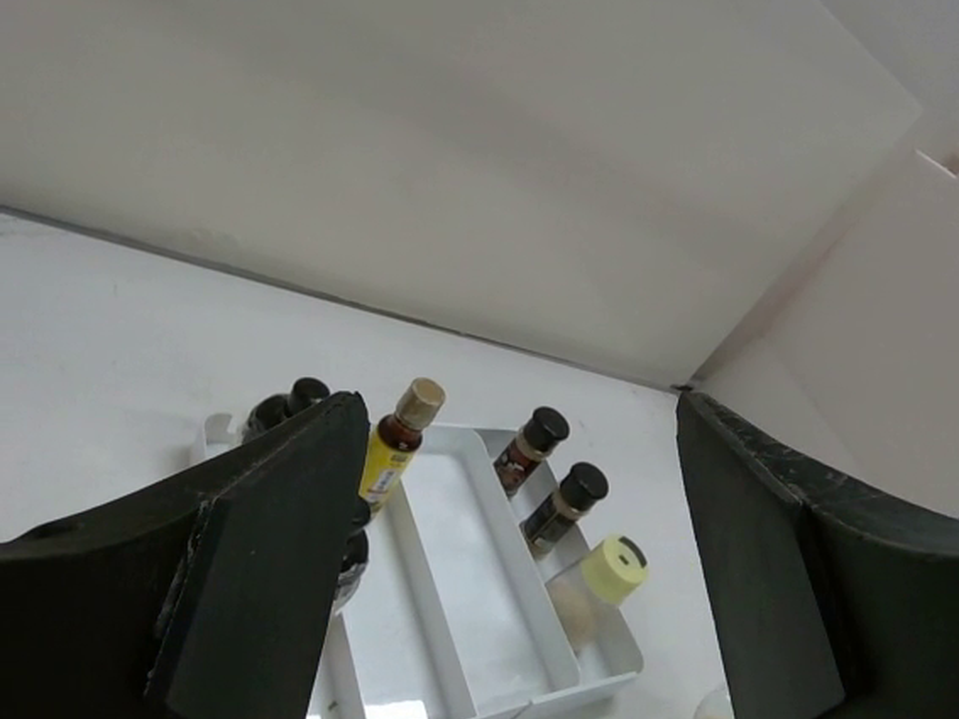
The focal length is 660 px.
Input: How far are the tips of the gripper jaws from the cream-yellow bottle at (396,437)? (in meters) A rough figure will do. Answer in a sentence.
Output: The gap is 0.37 m.
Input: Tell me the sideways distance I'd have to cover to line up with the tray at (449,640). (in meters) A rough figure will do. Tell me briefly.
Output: Maybe 0.07 m to the left.
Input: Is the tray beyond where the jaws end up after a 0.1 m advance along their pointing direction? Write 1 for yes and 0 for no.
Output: 0
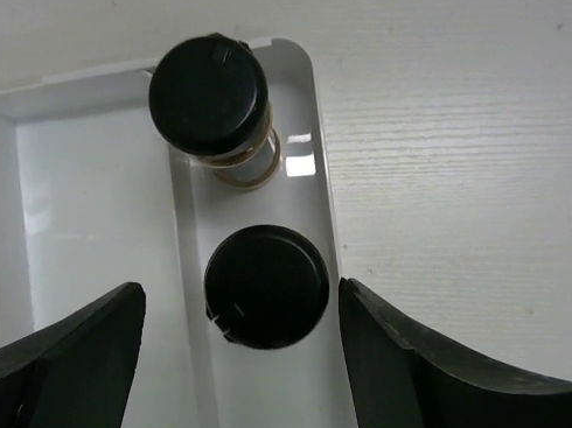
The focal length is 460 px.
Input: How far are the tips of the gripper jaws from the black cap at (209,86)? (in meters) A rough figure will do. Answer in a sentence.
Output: The gap is 0.07 m.
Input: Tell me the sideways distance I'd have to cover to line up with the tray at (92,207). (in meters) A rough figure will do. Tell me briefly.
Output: Maybe 0.09 m to the left.
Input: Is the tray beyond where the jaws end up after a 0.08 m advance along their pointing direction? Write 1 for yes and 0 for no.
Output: 1
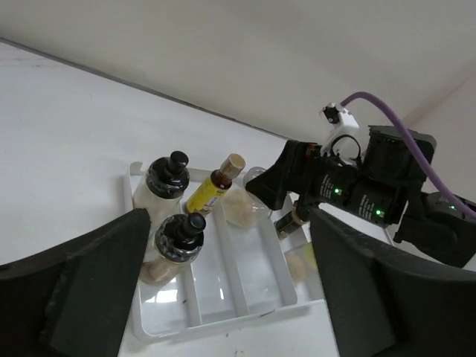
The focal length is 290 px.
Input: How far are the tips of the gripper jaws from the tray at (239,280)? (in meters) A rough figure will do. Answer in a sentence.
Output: The gap is 0.35 m.
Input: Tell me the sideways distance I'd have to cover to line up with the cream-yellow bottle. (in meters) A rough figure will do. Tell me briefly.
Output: Maybe 0.03 m to the left.
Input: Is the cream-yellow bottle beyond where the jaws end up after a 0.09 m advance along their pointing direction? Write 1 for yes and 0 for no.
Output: 1
